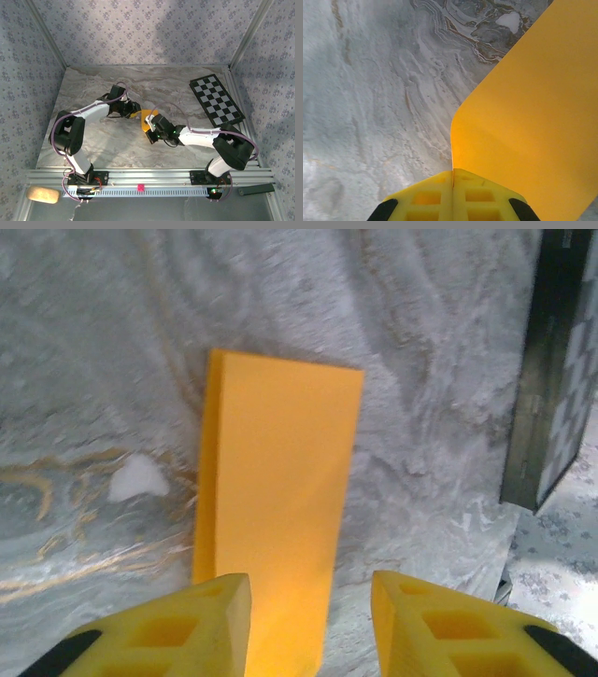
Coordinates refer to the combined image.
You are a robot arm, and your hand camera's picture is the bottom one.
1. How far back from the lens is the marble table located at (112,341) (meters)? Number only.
0.116
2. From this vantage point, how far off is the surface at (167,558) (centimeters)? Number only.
15.2
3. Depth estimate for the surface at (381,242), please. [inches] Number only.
7.5
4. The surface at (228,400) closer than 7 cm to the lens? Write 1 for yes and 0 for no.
0
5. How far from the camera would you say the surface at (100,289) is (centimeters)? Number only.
11.0
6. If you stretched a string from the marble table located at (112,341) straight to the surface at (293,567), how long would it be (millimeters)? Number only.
145
